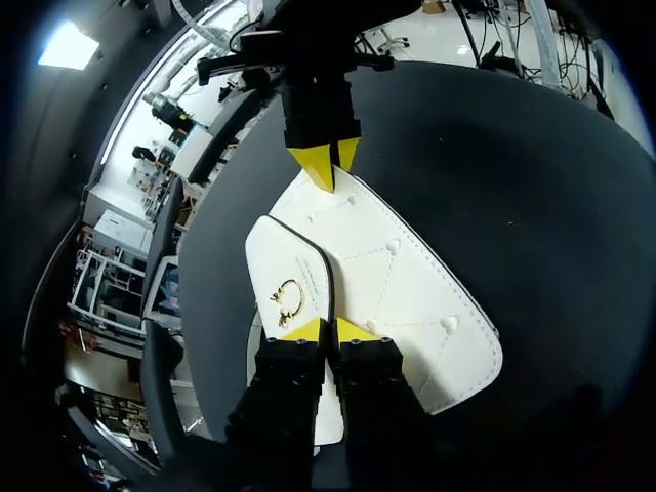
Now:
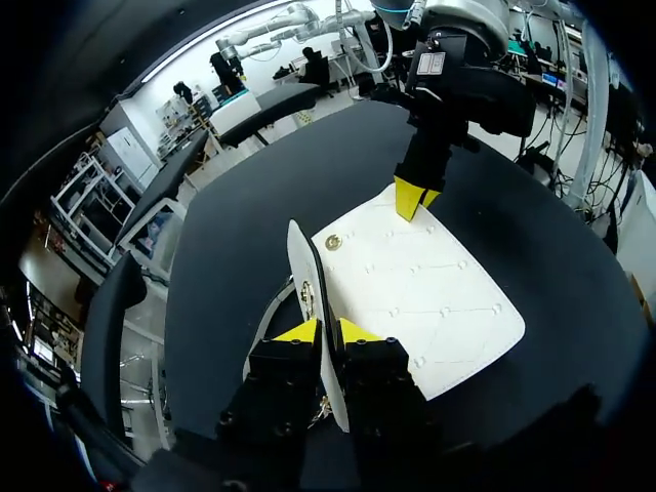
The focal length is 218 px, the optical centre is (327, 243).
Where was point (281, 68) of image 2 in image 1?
[221, 89]
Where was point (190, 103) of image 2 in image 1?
[154, 160]
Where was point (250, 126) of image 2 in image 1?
[211, 156]
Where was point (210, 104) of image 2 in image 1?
[173, 151]
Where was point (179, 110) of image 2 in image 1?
[148, 170]
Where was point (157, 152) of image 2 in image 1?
[145, 217]
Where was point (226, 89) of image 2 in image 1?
[180, 132]
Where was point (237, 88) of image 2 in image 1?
[190, 126]
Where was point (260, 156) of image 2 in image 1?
[219, 182]
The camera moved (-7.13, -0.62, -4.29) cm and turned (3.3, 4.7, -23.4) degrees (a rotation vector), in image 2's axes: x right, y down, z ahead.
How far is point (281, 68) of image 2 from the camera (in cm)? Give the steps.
Match in image 1: (221, 89)
Lens distortion: too large to triangulate
Estimated depth ~ 352.9 cm
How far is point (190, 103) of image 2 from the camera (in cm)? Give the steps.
Match in image 1: (154, 160)
Lens distortion: too large to triangulate
Estimated depth ~ 322.4 cm
